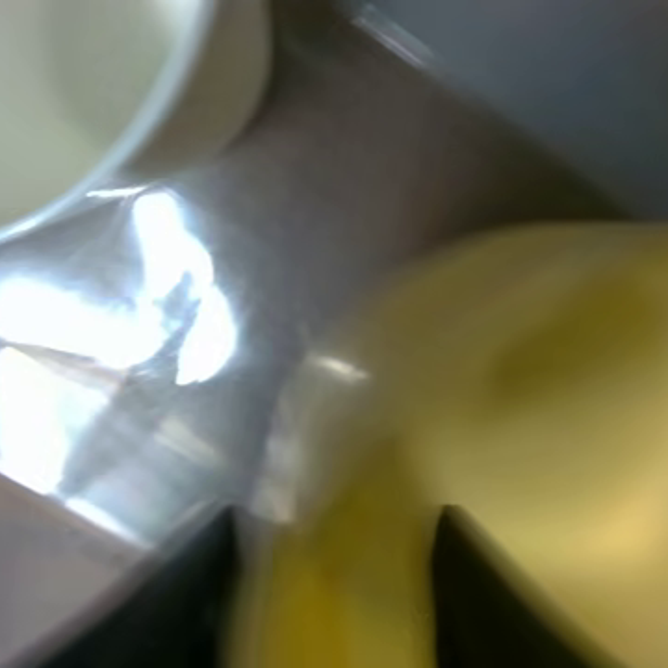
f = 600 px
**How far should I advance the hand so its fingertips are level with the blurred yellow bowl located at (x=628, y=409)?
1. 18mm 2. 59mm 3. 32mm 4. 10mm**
2

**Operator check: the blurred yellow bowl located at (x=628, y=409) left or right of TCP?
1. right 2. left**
1

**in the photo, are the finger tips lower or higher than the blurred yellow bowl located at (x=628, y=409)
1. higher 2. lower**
2

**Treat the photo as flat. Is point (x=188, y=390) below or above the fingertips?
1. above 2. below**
1

